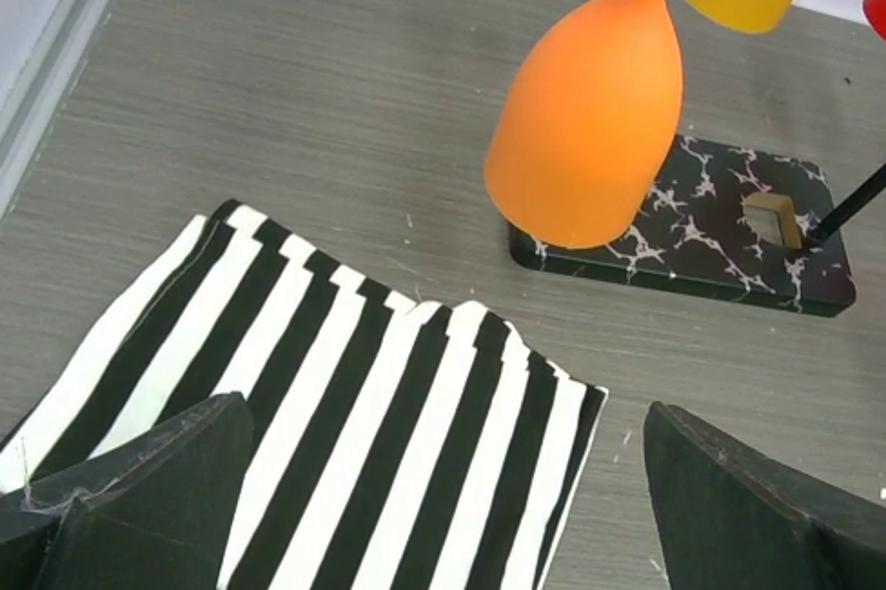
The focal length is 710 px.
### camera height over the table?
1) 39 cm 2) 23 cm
1) 39 cm

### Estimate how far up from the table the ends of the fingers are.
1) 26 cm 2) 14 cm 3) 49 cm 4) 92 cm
1) 26 cm

